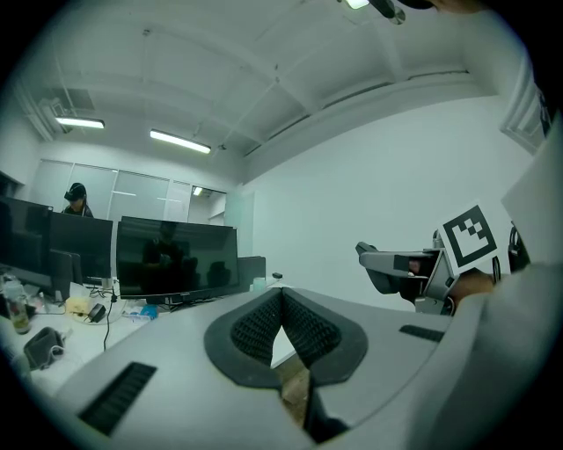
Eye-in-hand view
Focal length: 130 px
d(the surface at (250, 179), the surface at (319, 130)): 2.4 meters
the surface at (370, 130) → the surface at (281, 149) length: 2.2 meters
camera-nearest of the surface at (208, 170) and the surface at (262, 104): the surface at (262, 104)
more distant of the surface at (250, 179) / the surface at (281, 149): the surface at (250, 179)
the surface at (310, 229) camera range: 1.9 meters
